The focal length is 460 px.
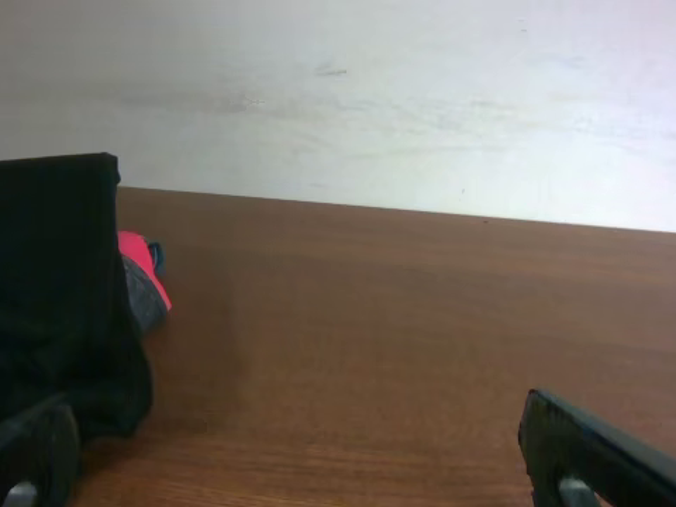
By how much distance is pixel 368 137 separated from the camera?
1.928 feet

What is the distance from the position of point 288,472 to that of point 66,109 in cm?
55.8

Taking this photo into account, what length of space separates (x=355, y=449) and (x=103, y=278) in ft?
0.624

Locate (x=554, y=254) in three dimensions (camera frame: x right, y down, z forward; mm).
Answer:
(252, 1, 554)

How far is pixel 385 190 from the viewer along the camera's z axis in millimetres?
621

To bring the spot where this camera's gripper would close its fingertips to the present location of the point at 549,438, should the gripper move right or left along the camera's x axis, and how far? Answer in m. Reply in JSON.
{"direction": "right", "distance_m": 0.048}

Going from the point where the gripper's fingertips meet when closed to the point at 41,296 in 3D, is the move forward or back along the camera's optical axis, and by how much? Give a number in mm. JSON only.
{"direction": "forward", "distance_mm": 140}

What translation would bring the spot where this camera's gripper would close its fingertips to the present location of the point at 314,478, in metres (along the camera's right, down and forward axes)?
(-0.006, 0.099, 0.175)

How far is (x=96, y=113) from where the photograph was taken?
58.2 centimetres

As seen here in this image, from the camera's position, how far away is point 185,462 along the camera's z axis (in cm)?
26.8

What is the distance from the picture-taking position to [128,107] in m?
0.578

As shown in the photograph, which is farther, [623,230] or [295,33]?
[623,230]

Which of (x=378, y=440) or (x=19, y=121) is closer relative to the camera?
(x=378, y=440)

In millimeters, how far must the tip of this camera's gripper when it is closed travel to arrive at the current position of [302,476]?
201

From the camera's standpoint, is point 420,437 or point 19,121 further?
point 19,121

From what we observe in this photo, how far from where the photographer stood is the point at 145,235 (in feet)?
1.675

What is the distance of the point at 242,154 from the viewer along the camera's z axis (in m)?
0.603

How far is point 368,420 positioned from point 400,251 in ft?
0.817

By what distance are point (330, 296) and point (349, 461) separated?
0.179 m

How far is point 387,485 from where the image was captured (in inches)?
10.66

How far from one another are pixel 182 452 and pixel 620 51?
1.958 ft

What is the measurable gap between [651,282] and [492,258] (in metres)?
0.164

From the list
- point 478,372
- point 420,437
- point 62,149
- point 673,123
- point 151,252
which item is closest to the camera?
point 420,437

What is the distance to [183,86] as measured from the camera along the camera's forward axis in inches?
22.17

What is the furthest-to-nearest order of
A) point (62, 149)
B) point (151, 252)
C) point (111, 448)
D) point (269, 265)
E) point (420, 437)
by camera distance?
point (62, 149)
point (269, 265)
point (151, 252)
point (420, 437)
point (111, 448)

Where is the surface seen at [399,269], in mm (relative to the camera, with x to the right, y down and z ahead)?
(64, 17, 492)

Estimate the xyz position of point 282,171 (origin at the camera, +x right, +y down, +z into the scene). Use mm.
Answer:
(-76, -111, 613)
